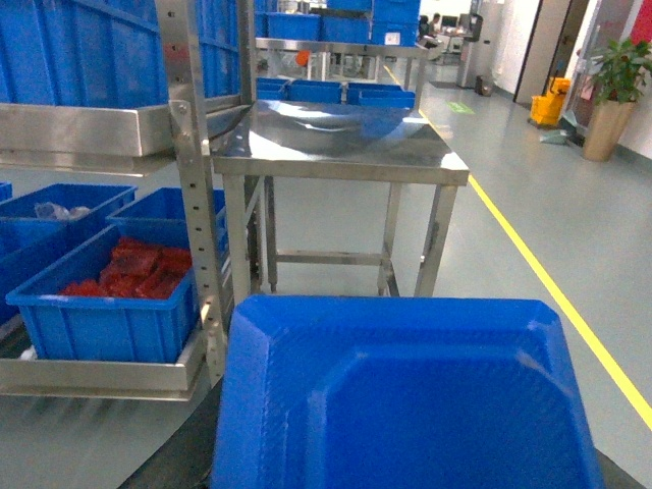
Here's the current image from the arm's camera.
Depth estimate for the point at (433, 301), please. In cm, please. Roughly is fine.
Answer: 8 cm
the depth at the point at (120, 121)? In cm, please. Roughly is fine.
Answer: 62 cm
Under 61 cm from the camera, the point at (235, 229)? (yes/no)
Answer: No
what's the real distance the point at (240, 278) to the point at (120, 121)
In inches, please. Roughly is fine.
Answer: 19 in
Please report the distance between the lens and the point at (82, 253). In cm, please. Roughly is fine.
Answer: 109 cm
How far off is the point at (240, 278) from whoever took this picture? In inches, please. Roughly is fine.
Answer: 40 in
